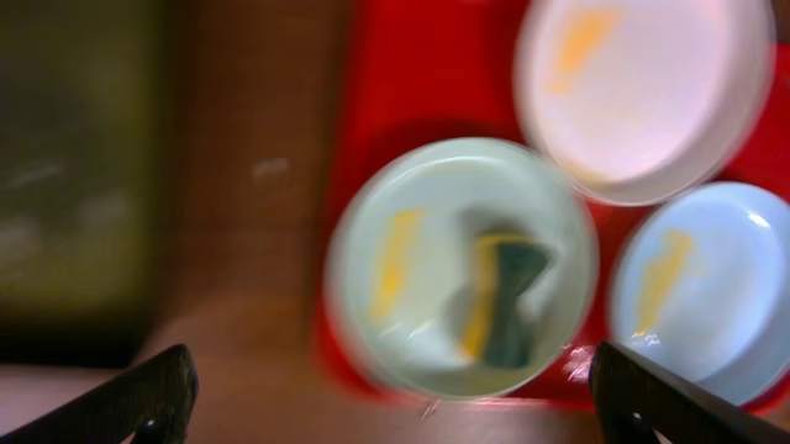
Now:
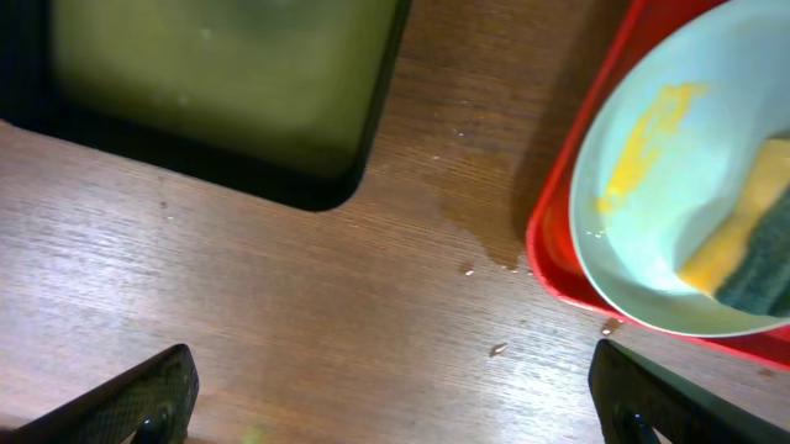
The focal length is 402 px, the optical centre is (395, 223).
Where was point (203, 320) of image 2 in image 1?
out of view
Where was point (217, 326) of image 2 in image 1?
out of view
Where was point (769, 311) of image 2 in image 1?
[517, 363]
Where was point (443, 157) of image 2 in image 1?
[239, 304]
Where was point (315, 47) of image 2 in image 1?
[106, 243]
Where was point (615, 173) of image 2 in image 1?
[379, 284]
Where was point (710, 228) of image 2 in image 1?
[467, 308]
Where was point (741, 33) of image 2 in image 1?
[426, 173]
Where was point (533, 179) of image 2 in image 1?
[319, 304]
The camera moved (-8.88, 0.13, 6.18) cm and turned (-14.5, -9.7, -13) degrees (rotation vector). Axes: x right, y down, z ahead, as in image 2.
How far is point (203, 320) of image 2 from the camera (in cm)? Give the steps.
In image 1: out of view, so can't triangulate
Estimated depth ~ 27.4 cm
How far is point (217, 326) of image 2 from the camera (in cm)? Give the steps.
In image 1: out of view, so can't triangulate
Estimated depth ~ 27.5 cm
